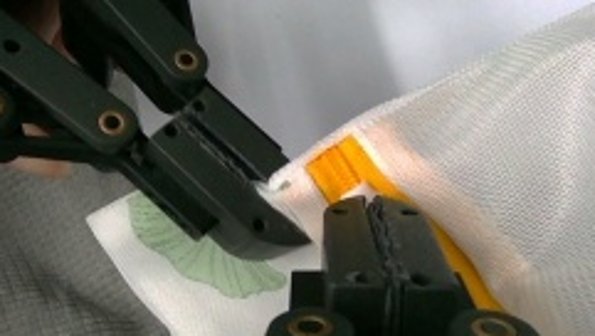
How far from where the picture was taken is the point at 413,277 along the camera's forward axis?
78 mm

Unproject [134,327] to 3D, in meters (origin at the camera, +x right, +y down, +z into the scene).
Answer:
(-0.098, 0.096, 0.321)

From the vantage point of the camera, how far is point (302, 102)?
0.618 ft

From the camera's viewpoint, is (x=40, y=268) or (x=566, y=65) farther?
(x=40, y=268)

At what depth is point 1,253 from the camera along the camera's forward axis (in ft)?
1.093

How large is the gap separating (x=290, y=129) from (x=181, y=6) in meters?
0.066

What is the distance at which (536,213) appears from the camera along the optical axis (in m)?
0.131

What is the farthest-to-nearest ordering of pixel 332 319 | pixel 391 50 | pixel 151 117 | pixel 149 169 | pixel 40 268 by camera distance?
1. pixel 40 268
2. pixel 151 117
3. pixel 391 50
4. pixel 149 169
5. pixel 332 319

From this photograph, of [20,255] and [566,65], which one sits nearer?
[566,65]

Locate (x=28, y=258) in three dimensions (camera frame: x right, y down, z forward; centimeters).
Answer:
(-16.9, 5.7, 33.7)

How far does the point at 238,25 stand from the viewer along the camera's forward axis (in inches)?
8.26

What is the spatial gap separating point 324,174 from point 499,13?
0.270ft

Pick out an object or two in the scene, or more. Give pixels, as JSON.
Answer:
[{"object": "orange zipper", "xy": [344, 166]}]

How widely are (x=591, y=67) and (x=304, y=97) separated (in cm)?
8.9

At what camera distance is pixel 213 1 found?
218 mm

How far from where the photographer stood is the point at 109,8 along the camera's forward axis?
0.123m

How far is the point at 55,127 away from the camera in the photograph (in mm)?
122

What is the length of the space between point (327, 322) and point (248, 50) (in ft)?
0.491
